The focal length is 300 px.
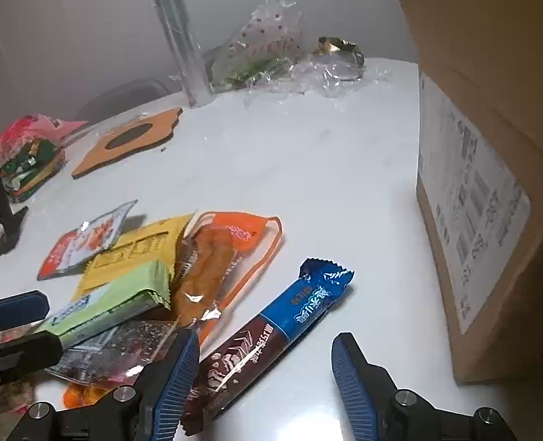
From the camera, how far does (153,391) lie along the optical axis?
2.83 inches

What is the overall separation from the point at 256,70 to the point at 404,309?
53.1 cm

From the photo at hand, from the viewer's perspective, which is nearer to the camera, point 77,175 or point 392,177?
point 392,177

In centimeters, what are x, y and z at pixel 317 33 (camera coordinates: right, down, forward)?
(17.8, -73.0, 99.7)

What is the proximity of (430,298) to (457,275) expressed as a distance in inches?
1.32

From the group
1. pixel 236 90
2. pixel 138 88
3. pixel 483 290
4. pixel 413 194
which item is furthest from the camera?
pixel 138 88

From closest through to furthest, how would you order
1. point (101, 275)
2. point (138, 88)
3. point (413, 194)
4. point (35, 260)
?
point (101, 275) < point (413, 194) < point (35, 260) < point (138, 88)

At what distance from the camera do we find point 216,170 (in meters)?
0.305

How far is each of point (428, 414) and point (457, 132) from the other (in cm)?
10.8

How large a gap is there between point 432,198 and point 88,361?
208mm

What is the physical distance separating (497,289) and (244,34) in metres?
0.539

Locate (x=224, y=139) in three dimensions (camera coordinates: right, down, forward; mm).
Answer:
(-59, -103, 368)

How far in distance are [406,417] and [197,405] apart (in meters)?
0.088

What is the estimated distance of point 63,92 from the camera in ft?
3.238

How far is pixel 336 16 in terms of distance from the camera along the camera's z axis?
3.123 ft

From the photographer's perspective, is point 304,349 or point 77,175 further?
point 77,175

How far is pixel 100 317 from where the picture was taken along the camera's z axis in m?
0.130

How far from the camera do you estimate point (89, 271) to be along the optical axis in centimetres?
19.1

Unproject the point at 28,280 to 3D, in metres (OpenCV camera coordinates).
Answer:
(-0.250, 0.052, 0.232)

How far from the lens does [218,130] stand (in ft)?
1.317

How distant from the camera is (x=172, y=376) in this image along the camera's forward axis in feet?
0.267

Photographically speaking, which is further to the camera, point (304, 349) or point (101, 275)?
point (101, 275)

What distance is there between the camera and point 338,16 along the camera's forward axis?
95.1 centimetres
